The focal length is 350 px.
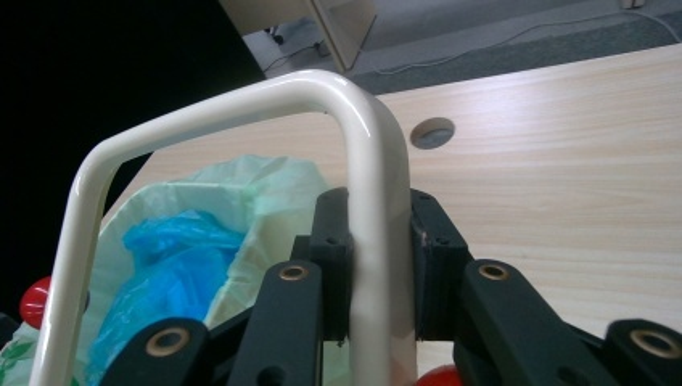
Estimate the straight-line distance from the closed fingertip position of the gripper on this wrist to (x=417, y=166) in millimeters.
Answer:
268

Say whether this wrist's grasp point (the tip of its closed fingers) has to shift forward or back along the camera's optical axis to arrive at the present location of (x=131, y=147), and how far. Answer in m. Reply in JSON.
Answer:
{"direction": "forward", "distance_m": 0.056}

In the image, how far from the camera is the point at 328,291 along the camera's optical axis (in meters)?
0.07

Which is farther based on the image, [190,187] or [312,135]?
[312,135]

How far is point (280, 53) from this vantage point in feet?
7.59

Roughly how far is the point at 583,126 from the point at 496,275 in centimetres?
31.7

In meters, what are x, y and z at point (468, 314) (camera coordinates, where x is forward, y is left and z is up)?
(0.070, -0.026, -0.024)

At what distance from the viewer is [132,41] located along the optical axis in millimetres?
1348

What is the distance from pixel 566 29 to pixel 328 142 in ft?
4.59

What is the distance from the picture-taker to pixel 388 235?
0.08 metres

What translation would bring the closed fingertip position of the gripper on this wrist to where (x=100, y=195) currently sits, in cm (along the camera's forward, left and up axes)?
(5.6, 12.5, 0.5)

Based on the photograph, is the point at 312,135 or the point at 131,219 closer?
the point at 131,219

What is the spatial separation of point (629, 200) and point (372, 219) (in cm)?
27.7

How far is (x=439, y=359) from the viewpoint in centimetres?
24.8

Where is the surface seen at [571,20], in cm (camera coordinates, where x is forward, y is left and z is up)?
(138.3, -92.3, 69.0)

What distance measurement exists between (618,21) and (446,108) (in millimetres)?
1360

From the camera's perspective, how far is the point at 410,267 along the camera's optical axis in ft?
0.27

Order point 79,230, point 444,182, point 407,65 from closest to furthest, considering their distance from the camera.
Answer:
point 79,230
point 444,182
point 407,65

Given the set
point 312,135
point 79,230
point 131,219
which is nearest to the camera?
point 79,230

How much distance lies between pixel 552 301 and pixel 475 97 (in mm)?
241

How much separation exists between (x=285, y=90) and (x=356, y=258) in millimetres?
58

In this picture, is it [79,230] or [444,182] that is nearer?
[79,230]

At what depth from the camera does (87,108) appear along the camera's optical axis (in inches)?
48.53

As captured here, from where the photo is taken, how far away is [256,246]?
18.7 centimetres

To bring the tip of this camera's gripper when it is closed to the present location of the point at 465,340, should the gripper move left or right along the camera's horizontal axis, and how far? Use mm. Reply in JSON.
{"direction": "right", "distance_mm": 17}

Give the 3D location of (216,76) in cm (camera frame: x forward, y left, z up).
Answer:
(154.3, 55.0, 51.6)

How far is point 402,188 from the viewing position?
0.08m
